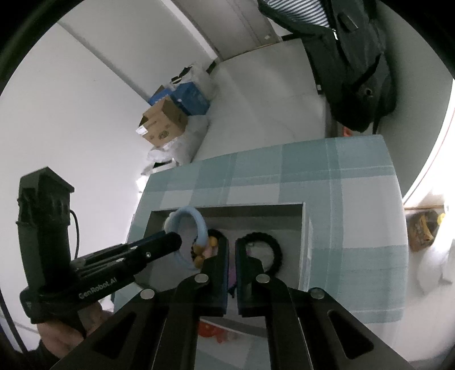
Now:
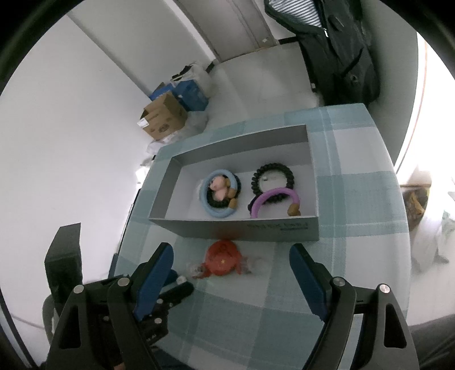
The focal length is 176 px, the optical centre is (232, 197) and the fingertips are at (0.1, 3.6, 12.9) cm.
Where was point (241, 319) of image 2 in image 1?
out of view
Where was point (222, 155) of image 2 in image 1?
[205, 216]
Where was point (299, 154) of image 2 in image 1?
[294, 223]
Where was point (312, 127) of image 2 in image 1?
[314, 173]
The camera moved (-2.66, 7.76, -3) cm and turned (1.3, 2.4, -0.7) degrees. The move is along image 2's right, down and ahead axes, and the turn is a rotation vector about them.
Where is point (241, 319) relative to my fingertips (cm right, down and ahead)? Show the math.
Same point in image 1: out of view, so can't triangulate
Depth ~ 14.8 cm
Right of the camera ~ 0.9 cm
Down from the camera ~ 12.4 cm
Offset = (right, down, depth) - fingertips = (0.9, 12.4, 14.8) - (0.1, 3.6, 12.9) = (0.8, 8.8, 1.9) cm
If I closed now, would that point be between the fingertips? no
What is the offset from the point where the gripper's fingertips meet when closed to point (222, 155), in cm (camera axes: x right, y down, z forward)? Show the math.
Same point in image 1: (205, 216)
Lens distortion: small
Without the rotation = (205, 216) rotated by (-1.3, -2.4, 0.7) degrees = (197, 220)
Parallax in y = 220 - 155 = 65 px
Pixels from centre = 220 - 197 = 23 px
Depth = (focal length * move down - pixels from centre * move ahead) / parallax = (176 * 7.76 - 23 * (-3)) / 65 = (1365.76 - (-69)) / 65 = 1434.76 / 65 = 22.1 cm
Right of the camera = (x - centre x) * depth / focal length = (222 - 232) * 22.1 / 176 = -1.3 cm
Down from the camera = (y - centre y) * depth / focal length = (155 - 197) * 22.1 / 176 = -5.3 cm
Offset = (right, down, depth) - fingertips = (-1.3, -5.3, 22.1) - (0.1, 3.6, 12.9) = (-1.4, -8.9, 9.2) cm
If I closed now, would that point be between the fingertips? no
